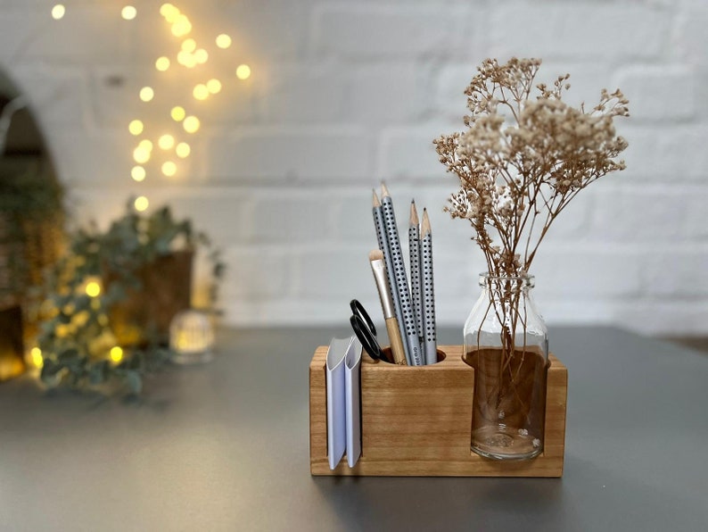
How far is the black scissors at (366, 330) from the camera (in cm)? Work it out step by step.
Edges: (352, 299), (383, 361)
Real span across the view ≈ 6.4 cm
Span in pixels = √((383 - 352)² + (361 - 299)²) = 69 px
Focal length ≈ 590 px
Distance from the camera = focal length × real span / span in pixels = 590 × 6.4 / 69 = 54.7 cm
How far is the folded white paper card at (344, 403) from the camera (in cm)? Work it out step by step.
Edges: (350, 336), (350, 467)
Real span across the view ≈ 11.6 cm
Span in pixels = 467 - 336 = 131 px
Distance from the camera = focal length × real span / span in pixels = 590 × 11.6 / 131 = 52.2 cm
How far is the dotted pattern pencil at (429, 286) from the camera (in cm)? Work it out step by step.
Edges: (424, 208), (430, 364)
Real span across the view ≈ 14.6 cm
Span in pixels = √((430 - 424)² + (364 - 208)²) = 156 px
Distance from the camera = focal length × real span / span in pixels = 590 × 14.6 / 156 = 55.2 cm
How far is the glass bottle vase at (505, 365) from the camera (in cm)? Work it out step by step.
Edges: (505, 277), (505, 459)
Real span across the view ≈ 16.3 cm
Span in pixels = 459 - 277 = 182 px
Distance from the camera = focal length × real span / span in pixels = 590 × 16.3 / 182 = 52.8 cm
